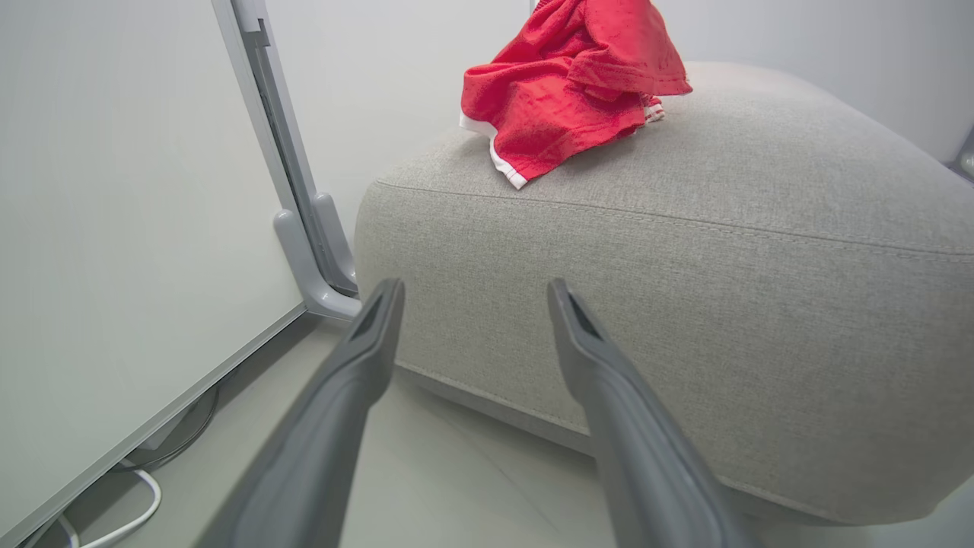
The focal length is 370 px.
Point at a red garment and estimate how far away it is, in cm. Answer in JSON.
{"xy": [563, 93], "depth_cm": 29.2}
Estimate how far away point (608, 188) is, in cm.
28.3
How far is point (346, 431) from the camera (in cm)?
6.6
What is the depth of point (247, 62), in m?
0.497
